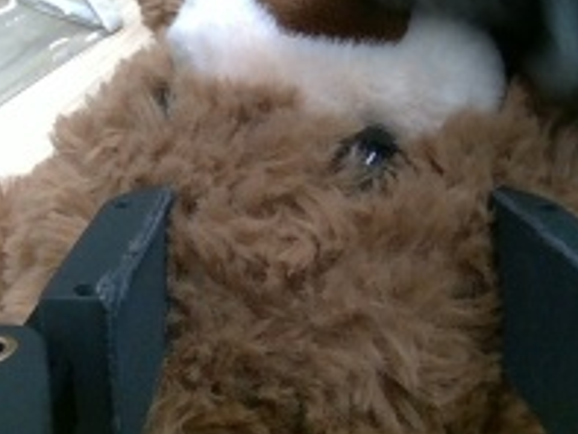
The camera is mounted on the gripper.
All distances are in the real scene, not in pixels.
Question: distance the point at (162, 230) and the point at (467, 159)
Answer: around 4.7 cm

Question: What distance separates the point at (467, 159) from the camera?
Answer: around 9.7 cm

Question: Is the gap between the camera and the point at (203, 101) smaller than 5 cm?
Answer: no

